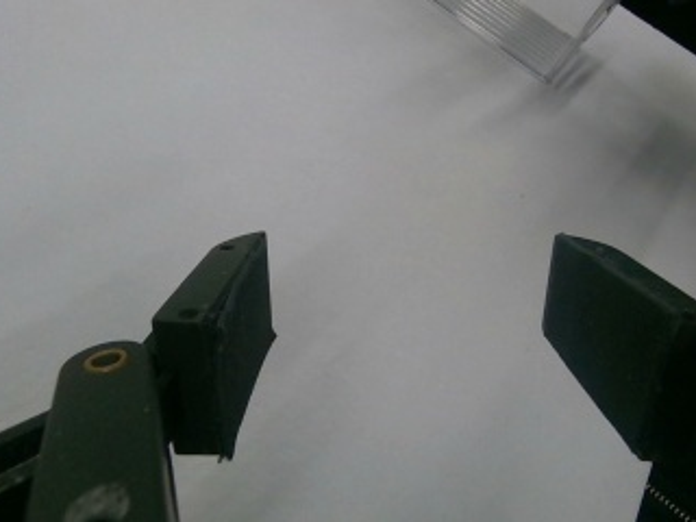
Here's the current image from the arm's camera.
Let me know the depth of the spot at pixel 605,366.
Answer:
Approx. 8.6 centimeters.
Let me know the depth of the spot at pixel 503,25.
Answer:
Approx. 36.9 centimeters.
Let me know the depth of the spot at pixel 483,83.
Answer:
Approx. 31.8 centimeters.
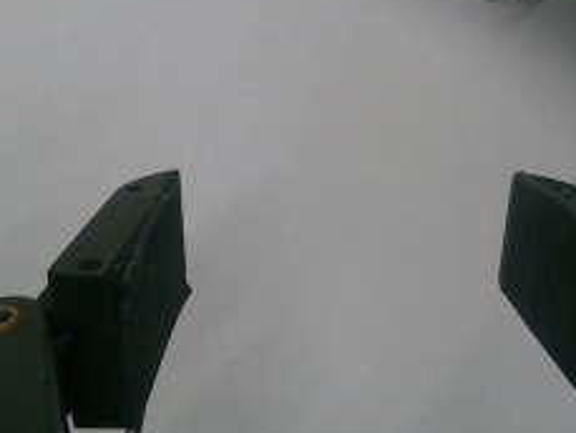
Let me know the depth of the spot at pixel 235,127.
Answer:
Approx. 22.7 centimeters.
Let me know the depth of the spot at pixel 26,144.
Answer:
Approx. 19.5 centimeters.
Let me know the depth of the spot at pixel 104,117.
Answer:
Approx. 21.1 centimeters.
